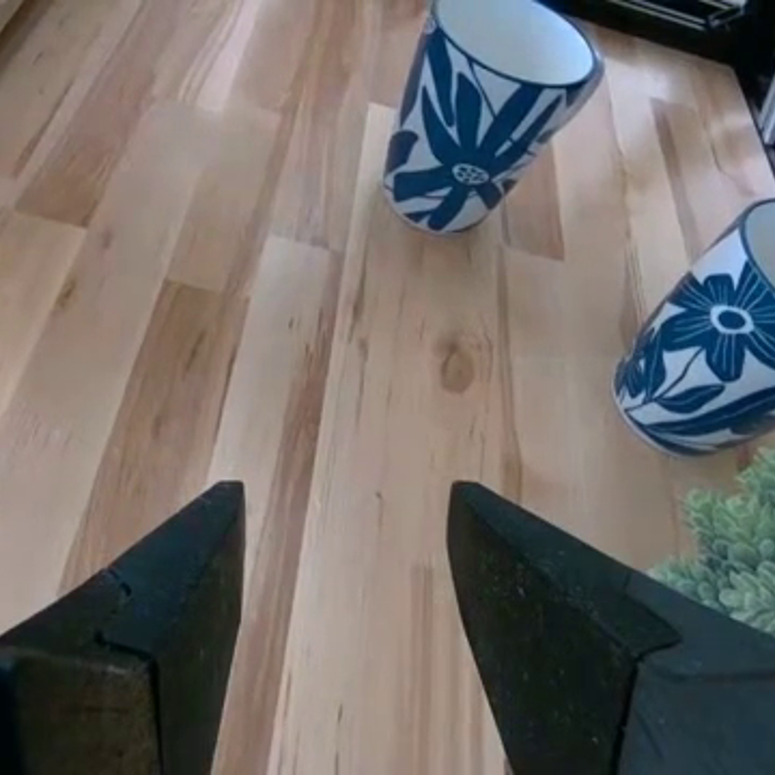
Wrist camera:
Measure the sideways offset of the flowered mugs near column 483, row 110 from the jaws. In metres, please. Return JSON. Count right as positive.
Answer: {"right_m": 0.079}
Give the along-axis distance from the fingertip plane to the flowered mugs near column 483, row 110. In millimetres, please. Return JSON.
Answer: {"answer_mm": 258}
